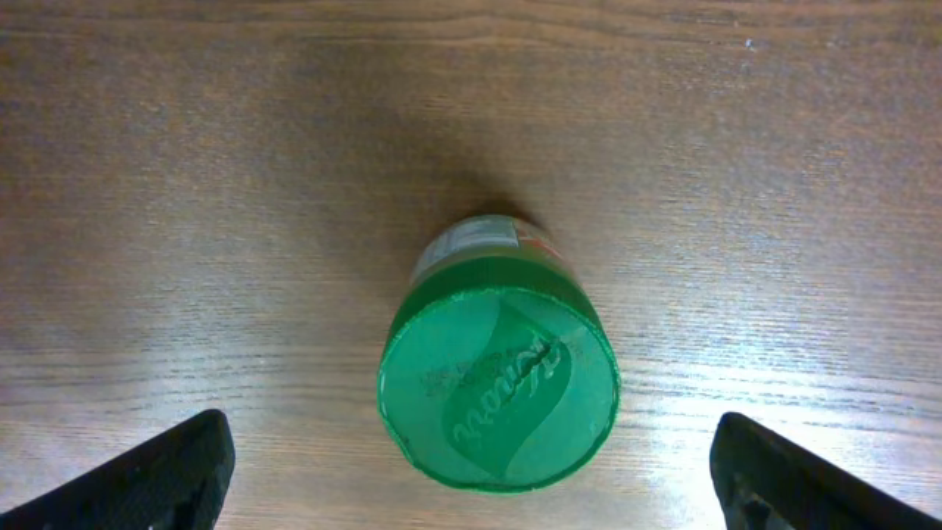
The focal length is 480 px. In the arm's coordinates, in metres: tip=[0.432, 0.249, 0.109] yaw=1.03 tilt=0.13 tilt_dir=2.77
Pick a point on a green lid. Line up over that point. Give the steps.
Green lid: at (501, 374)
Going straight down, the gripper lands at: (469, 365)
Gap right in the image ≈ 0.008 m
Gap up in the image ≈ -0.002 m
Image right, in the arm's axes = (cos(yaw), sin(yaw)) = (cos(1.03), sin(1.03)) = (0.515, 0.857)
Image up, in the arm's axes = (-sin(yaw), cos(yaw)) = (-0.857, 0.515)
Move = gap right × image right + gap up × image up = 0.008 × (0.515, 0.857) + (-0.002) × (-0.857, 0.515) = (0.006, 0.006) m
Goal = tip + move = (0.432, 0.249) + (0.006, 0.006) = (0.438, 0.255) m
Distance to move = √(0.006² + 0.006²) = 0.008 m
Already lined up (within 0.02 m)? 0.008 < 0.02, so yes
